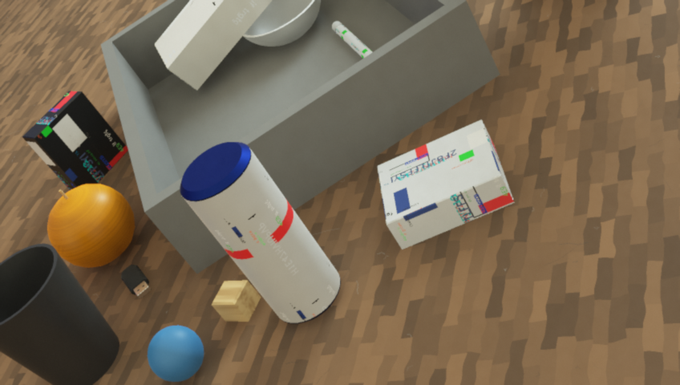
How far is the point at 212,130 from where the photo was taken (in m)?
0.891

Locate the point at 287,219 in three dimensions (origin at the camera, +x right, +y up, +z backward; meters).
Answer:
(-0.035, -0.018, -0.579)

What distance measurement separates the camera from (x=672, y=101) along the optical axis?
60.6cm

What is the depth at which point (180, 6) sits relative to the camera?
39.75 inches

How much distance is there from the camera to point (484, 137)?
629 millimetres

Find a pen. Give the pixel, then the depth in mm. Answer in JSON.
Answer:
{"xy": [351, 39], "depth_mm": 867}

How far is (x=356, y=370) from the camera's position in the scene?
56.4 cm

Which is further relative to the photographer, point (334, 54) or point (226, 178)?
point (334, 54)

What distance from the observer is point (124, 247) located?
78.9cm

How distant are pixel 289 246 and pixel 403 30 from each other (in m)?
0.348

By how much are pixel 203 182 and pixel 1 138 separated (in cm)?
71.8

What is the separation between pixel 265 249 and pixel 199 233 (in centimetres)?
15.0

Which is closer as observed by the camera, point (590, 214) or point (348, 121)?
point (590, 214)

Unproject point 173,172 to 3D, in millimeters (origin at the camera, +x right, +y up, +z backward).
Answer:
(-159, 20, -843)

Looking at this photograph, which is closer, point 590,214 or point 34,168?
point 590,214

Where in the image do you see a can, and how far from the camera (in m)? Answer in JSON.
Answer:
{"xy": [261, 231], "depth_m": 0.565}

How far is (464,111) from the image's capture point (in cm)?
71.3

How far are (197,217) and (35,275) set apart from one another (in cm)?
13.6

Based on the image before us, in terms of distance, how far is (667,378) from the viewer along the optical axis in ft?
1.497
